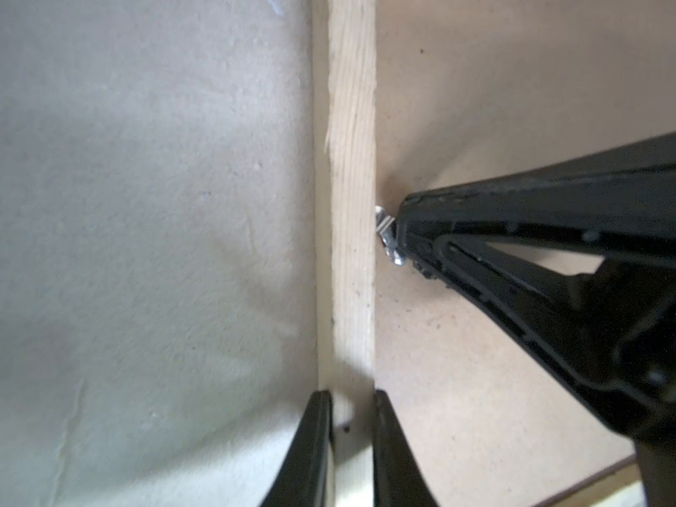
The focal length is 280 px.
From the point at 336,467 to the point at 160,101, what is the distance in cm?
9.7

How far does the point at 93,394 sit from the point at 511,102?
0.549 feet

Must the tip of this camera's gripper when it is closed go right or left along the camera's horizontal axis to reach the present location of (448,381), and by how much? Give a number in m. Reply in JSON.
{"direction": "right", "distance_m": 0.043}

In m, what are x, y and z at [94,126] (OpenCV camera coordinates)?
(-0.062, -0.030, 0.075)

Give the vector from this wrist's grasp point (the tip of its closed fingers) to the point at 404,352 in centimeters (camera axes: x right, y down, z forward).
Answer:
(2.2, -1.2, 1.6)

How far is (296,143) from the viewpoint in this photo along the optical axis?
8.8 cm

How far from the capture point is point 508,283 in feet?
0.270

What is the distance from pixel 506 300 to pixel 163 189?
102 millimetres

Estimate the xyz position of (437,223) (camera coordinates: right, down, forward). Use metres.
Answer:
(0.030, -0.009, 0.086)

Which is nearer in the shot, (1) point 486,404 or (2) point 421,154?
(2) point 421,154

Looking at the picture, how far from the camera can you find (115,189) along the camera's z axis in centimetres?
7.8

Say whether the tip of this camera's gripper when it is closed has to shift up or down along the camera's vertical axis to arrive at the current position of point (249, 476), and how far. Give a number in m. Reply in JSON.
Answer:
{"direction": "down", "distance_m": 0.022}

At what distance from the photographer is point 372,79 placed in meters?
0.081

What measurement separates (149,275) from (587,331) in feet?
0.398

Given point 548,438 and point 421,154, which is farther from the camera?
point 548,438

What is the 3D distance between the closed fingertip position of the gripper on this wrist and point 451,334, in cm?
5.1

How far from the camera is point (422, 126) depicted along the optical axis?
100 millimetres

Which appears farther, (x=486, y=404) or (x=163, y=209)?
(x=486, y=404)

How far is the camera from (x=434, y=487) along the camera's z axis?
0.409 ft

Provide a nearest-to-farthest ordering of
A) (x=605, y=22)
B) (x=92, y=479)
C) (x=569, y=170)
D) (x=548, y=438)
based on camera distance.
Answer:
(x=569, y=170)
(x=92, y=479)
(x=605, y=22)
(x=548, y=438)

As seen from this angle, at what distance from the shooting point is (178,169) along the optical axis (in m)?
0.081

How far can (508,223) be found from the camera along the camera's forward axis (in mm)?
73

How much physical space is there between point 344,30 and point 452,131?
50mm

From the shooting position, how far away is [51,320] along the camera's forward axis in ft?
0.256

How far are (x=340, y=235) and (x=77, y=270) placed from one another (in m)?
0.070

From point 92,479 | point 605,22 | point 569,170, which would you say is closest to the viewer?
point 569,170

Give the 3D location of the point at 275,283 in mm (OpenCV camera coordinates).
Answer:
(-20, 9, 93)
